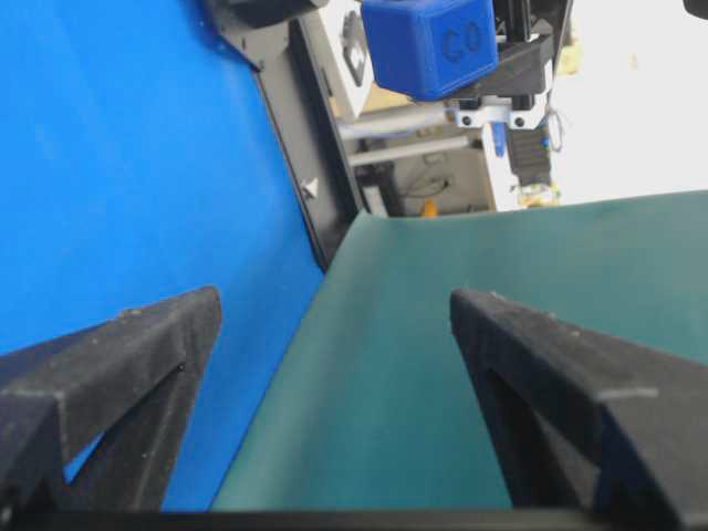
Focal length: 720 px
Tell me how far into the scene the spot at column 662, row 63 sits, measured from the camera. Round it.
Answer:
Close to 221 centimeters.
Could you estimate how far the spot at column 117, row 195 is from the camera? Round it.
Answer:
54 centimeters, roughly.
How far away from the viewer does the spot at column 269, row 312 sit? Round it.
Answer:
The spot at column 269, row 312 sits about 75 centimeters away.
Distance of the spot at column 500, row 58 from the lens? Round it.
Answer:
About 33 centimeters from the camera.
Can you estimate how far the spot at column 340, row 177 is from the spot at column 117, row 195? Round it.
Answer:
Around 44 centimeters, point to point.
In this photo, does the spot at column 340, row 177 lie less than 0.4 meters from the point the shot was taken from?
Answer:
No.
